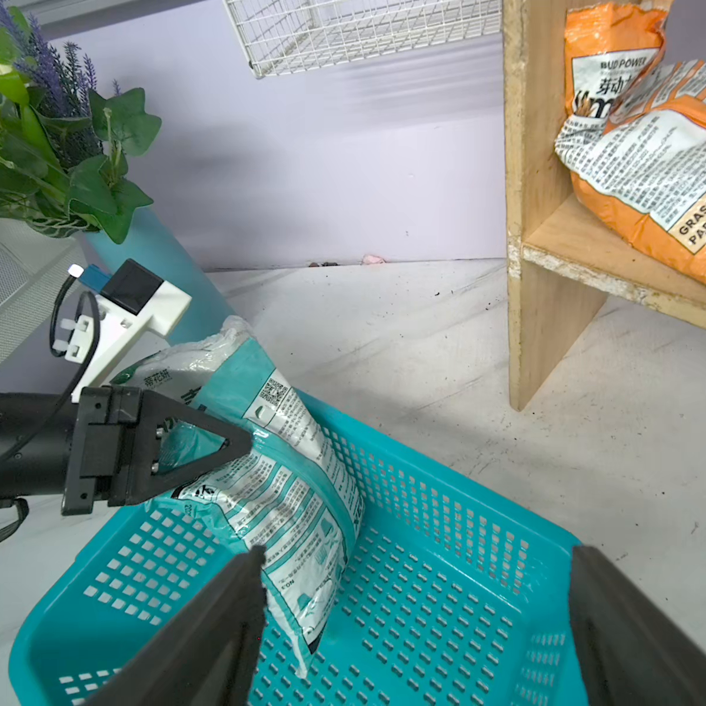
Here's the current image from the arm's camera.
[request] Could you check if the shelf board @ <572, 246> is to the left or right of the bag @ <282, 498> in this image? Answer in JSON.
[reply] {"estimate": "right"}
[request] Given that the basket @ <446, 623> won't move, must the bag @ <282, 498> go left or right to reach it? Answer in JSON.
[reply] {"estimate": "right"}
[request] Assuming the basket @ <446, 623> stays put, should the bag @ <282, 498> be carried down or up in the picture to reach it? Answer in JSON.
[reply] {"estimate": "down"}
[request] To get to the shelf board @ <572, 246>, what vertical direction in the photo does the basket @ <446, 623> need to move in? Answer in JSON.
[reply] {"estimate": "up"}
